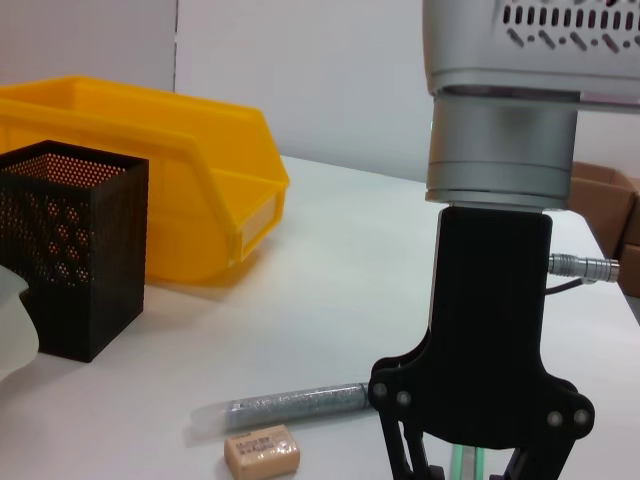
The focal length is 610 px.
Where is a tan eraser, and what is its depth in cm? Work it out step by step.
Location: (263, 454)
Opposite edges: (227, 462), (296, 446)
Span in the image = √((296 − 227)² + (462 − 446)²) = 71 px
True span ≈ 3.5 cm
Depth = focal length × true span / span in the image = 610 × 3.5 / 71 = 30.1 cm
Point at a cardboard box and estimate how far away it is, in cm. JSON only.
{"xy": [603, 194], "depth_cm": 231.2}
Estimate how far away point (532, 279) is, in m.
0.212
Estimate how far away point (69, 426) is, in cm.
31.7
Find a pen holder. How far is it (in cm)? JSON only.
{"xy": [72, 200], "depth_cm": 33.4}
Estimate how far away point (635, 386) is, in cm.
43.2
